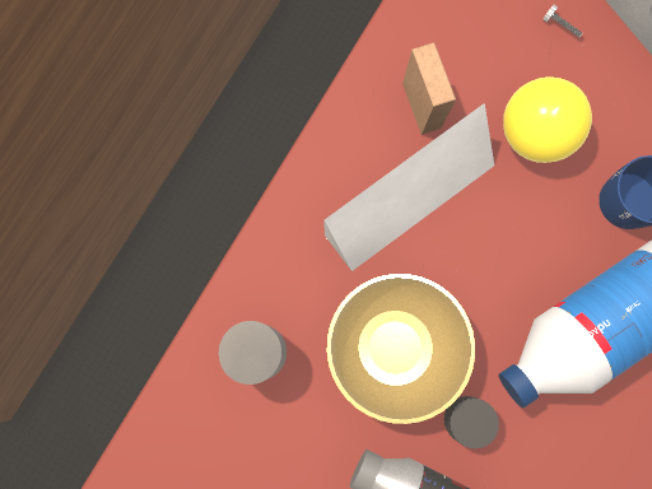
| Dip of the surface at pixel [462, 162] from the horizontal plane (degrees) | 60 |
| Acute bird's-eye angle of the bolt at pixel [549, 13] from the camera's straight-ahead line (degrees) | 50 |
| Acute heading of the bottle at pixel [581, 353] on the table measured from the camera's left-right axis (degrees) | 33 |
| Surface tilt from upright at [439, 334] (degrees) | 46 |
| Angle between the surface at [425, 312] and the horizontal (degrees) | 45 |
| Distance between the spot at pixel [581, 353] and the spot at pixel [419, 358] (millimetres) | 122 |
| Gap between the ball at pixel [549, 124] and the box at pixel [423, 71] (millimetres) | 45 |
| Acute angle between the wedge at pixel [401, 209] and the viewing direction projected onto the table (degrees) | 55 |
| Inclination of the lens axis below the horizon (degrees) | 81 |
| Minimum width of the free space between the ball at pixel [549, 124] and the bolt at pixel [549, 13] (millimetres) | 62 |
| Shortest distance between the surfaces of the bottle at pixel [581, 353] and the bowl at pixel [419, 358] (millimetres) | 23 |
